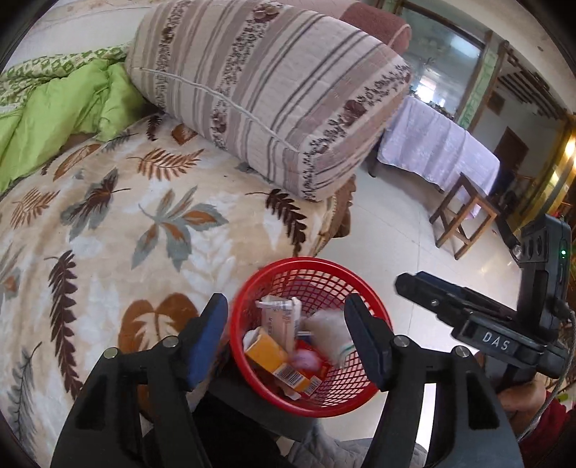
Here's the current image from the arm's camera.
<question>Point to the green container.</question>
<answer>no green container in view</answer>
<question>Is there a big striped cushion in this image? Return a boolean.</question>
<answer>true</answer>
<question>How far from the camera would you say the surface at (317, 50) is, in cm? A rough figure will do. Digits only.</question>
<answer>24</answer>
